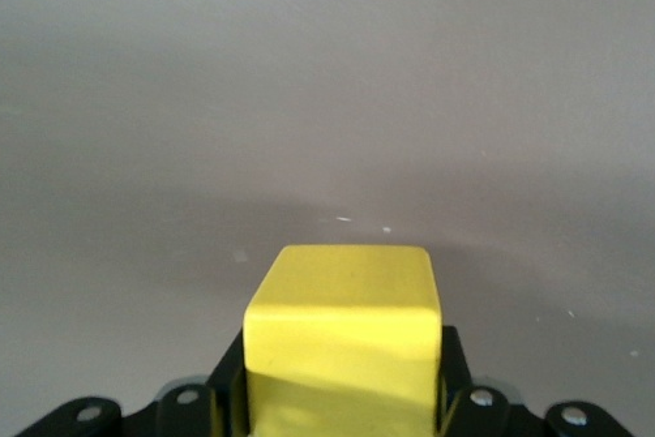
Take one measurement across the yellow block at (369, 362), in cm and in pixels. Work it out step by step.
True size ≈ 4.8 cm
Edge pixels: (245, 362), (439, 362)
Size in pixels = 439 − 245 = 194 px
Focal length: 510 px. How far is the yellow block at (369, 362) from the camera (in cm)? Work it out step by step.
Depth = focal length × true size ÷ size in pixels = 510 × 4.8 ÷ 194 = 12.6 cm
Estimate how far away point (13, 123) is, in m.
0.236
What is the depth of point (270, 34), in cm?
21.9
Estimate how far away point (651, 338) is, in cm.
23.6
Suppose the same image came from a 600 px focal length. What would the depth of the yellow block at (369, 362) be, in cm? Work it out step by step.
Depth = focal length × true size ÷ size in pixels = 600 × 4.8 ÷ 194 = 14.8 cm
